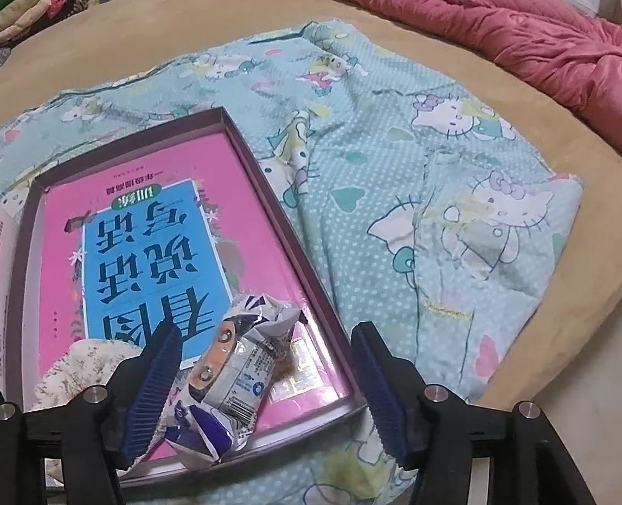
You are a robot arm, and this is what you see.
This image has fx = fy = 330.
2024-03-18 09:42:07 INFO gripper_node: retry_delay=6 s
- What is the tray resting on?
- It is resting on a light blue patterned cloth spread over a tan surface.
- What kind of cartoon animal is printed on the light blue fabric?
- A white cat with a bow
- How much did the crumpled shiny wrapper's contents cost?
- The photo doesn't show the price
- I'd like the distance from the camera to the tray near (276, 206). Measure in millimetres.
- 245 mm.
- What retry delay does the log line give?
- 6 s
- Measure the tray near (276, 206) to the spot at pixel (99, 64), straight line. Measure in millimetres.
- 615 mm.
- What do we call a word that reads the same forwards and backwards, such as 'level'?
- A word like that is called a palindrome.
